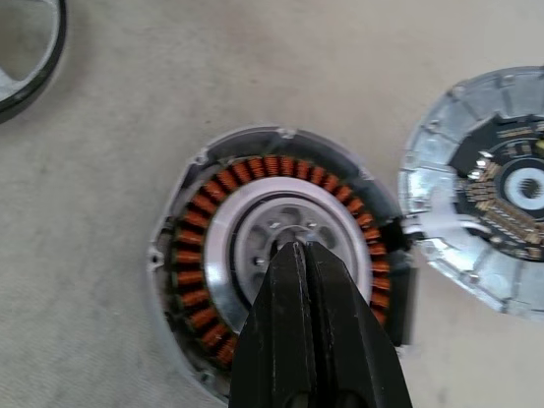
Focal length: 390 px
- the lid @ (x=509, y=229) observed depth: 14 cm
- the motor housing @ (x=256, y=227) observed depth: 12 cm
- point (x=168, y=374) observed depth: 12 cm
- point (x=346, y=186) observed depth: 15 cm
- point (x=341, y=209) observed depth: 14 cm
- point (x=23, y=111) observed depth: 13 cm
